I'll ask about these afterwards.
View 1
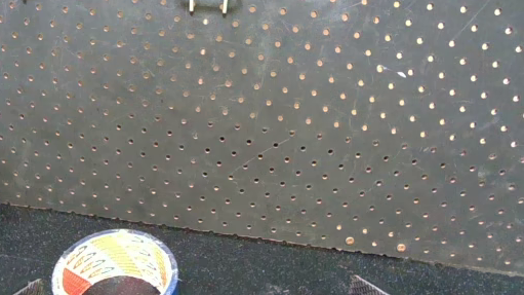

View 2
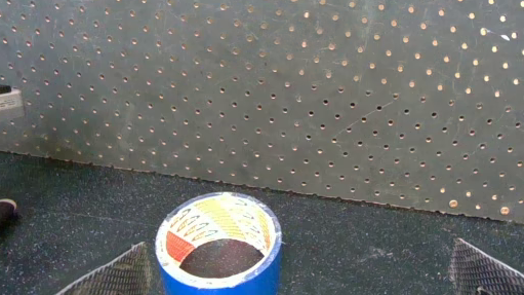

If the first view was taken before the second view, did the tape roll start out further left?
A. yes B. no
A
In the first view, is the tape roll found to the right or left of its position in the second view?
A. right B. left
B
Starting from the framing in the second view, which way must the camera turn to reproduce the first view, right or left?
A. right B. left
A
